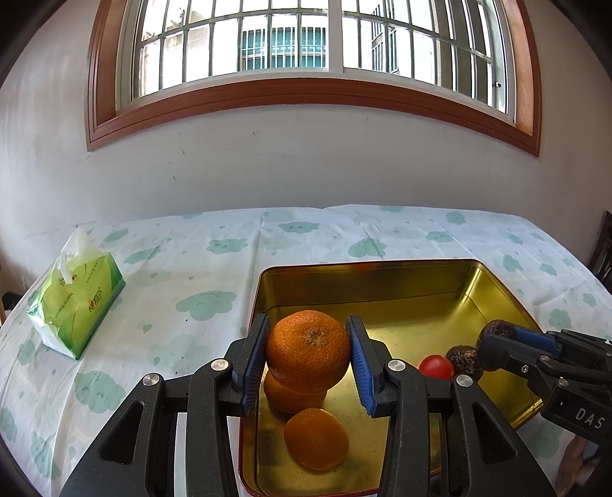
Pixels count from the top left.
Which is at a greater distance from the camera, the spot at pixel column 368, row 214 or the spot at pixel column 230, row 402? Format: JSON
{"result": "spot at pixel column 368, row 214"}
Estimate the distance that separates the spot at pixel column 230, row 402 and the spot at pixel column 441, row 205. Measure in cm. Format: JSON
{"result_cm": 70.8}
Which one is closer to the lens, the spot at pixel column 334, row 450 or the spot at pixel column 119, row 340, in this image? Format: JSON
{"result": "spot at pixel column 334, row 450"}
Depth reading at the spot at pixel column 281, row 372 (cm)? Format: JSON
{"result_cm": 9.4}
